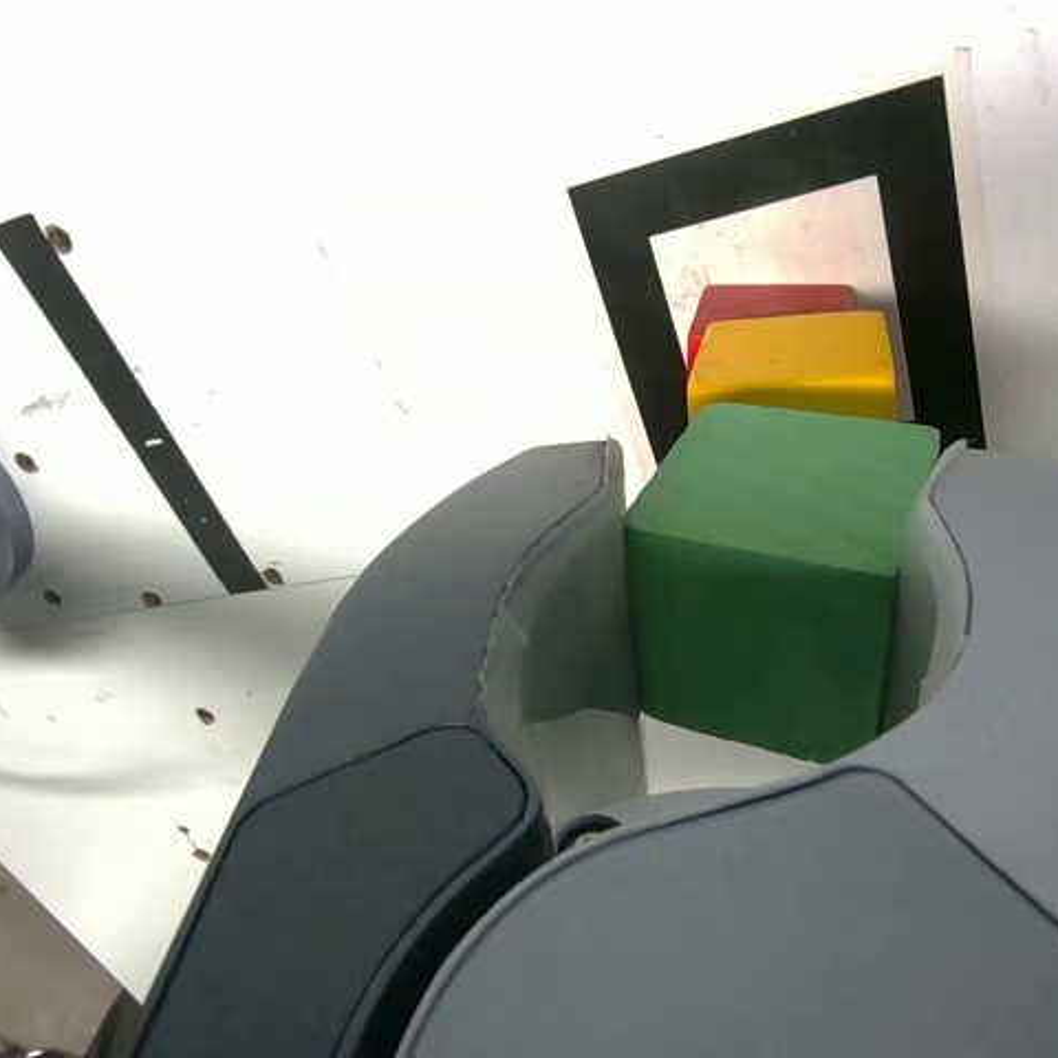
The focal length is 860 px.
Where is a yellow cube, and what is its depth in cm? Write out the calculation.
Pixel: (827, 362)
Endpoints: (695, 364), (891, 364)
Apparent span = 891 - 695 = 196 px
Real span ≈ 3.9 cm
Depth = focal length * real span / apparent span = 860 * 3.9 / 196 = 17.1 cm
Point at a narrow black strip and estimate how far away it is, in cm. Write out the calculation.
Pixel: (18, 236)
Endpoints: (8, 220), (252, 590)
Apparent span = sqrt((252 - 8)^2 + (590 - 220)^2) = 443 px
Real span ≈ 14.9 cm
Depth = focal length * real span / apparent span = 860 * 14.9 / 443 = 28.9 cm
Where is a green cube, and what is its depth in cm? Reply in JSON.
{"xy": [792, 627], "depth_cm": 11.3}
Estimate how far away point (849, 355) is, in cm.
17.3
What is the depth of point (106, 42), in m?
0.237
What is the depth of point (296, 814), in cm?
7.0
